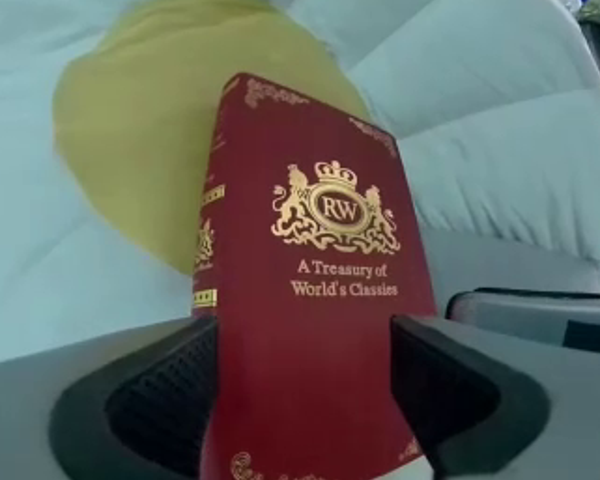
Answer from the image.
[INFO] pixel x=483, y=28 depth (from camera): 27cm.
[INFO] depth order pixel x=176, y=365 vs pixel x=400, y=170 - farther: Pixel x=400, y=170.
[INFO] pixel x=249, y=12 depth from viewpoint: 25cm.
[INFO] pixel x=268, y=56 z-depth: 26cm.
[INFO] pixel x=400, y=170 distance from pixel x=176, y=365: 23cm.
